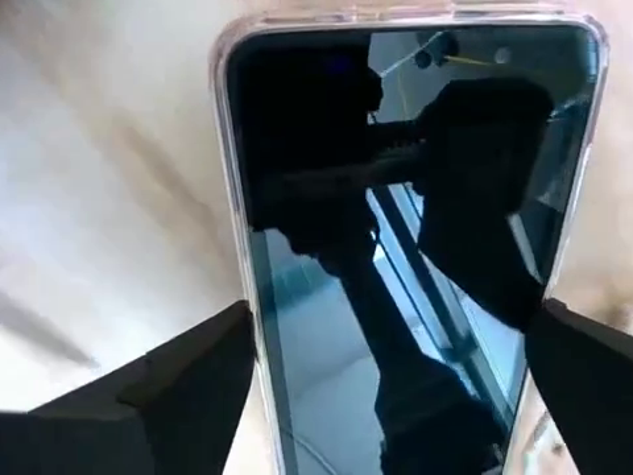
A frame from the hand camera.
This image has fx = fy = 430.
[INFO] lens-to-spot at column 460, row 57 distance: 76 mm
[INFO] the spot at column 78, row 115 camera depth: 93 mm
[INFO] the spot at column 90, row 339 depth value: 123 mm
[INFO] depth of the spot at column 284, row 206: 90 mm
